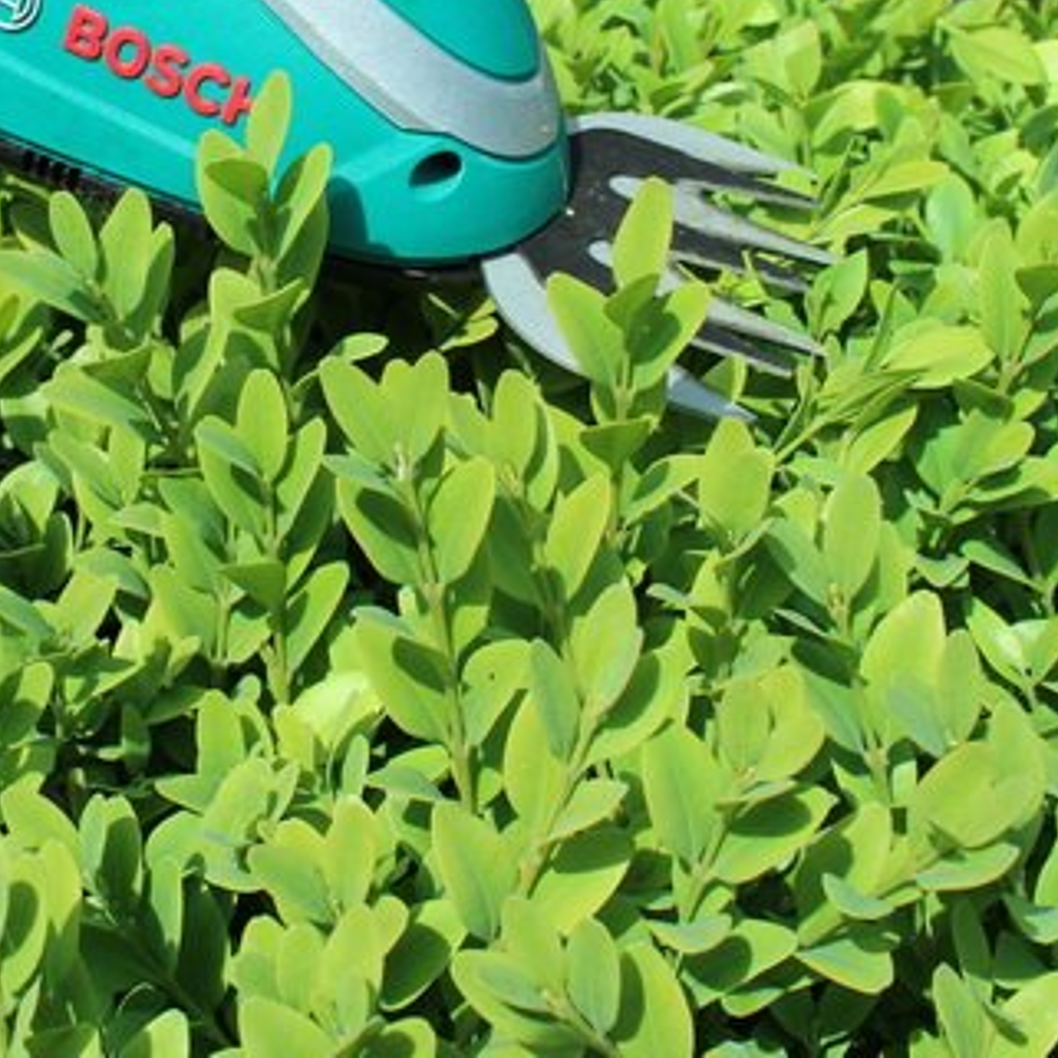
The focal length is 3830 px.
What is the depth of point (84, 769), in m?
0.65
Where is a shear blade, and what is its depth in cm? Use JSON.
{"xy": [693, 242], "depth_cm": 70.9}
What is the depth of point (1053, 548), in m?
0.68
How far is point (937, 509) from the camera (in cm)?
67.5
